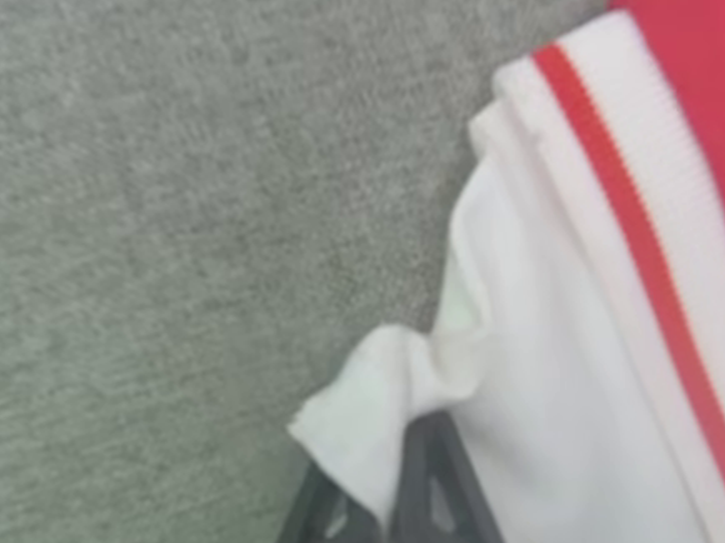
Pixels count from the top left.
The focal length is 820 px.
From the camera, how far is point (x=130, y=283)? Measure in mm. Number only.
103

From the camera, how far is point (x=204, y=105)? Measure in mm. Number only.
106

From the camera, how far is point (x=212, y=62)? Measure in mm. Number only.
107

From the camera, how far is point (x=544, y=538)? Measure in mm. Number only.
95

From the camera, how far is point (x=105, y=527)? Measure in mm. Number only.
100

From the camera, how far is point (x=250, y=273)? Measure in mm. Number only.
104

